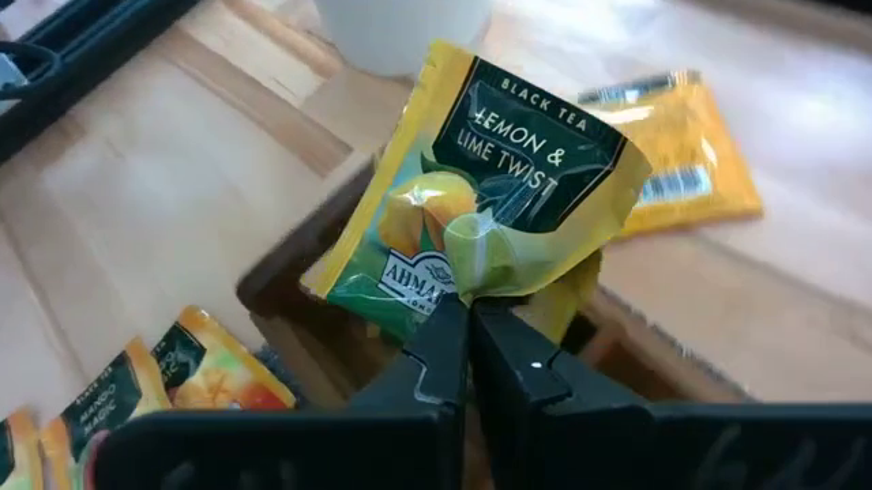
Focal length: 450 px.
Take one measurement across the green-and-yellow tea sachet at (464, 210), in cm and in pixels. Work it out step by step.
Actual size ≈ 5.6 cm
Edges: (379, 163), (569, 268)
Apparent size = √((569 - 379)² + (268 - 163)²) = 217 px
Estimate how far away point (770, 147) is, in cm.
17.9
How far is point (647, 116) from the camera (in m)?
0.194
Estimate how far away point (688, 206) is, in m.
0.171
